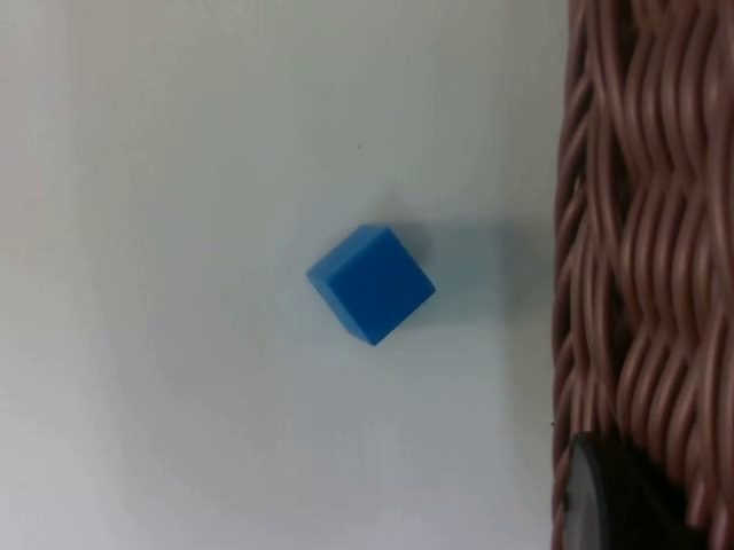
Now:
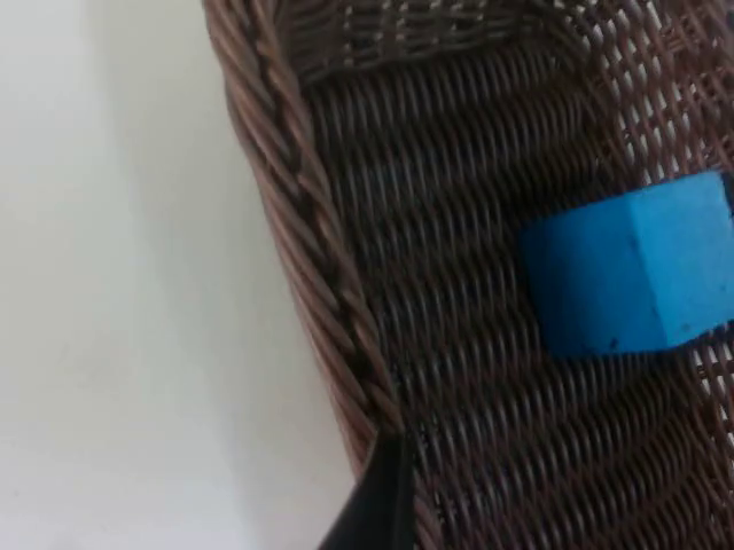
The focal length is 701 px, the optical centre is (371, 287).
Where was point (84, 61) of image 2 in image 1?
out of view
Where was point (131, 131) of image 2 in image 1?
out of view
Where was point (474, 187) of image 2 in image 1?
out of view
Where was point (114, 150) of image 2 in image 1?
out of view
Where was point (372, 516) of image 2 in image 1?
on the gripper
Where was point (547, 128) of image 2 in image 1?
out of view
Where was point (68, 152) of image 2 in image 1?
out of view
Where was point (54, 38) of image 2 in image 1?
out of view
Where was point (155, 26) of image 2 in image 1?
out of view
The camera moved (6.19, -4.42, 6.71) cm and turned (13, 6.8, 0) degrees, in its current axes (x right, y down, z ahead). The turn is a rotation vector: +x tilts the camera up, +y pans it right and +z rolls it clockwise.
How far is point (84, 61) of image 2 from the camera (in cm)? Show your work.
In image 1: out of view, so can't triangulate
Estimated depth ≈ 22.1 cm
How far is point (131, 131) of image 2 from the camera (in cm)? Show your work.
In image 1: out of view, so can't triangulate
Estimated depth ≈ 22.4 cm
